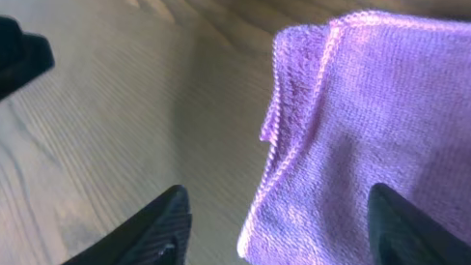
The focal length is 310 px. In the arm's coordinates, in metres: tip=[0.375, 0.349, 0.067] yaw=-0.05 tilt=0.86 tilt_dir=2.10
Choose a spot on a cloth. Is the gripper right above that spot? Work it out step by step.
Cloth: pixel (426, 105)
Where the gripper would land: (308, 204)
Error right in the picture ≈ 0.042 m
Error up in the picture ≈ 0.033 m
Picture right, in the arm's axes = (cos(yaw), sin(yaw)) = (cos(-0.05), sin(-0.05)) = (0.999, -0.050)
Picture up, in the arm's axes = (-sin(yaw), cos(yaw)) = (0.050, 0.999)
Move = error right · picture right + error up · picture up = 0.042 · (0.999, -0.050) + 0.033 · (0.050, 0.999) = (0.044, 0.031) m
Target = tip + move = (0.375, 0.349) + (0.044, 0.031) = (0.419, 0.380) m
Distance to move = √(0.044² + 0.031²) = 0.054 m
Lined up (within 0.02 m)? 0.054 ≥ 0.02, so no
